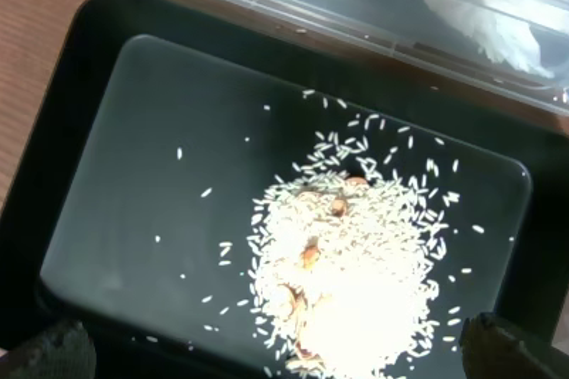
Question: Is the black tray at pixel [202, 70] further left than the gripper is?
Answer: Yep.

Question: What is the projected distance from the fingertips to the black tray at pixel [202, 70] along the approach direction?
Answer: 0.192 m ahead.

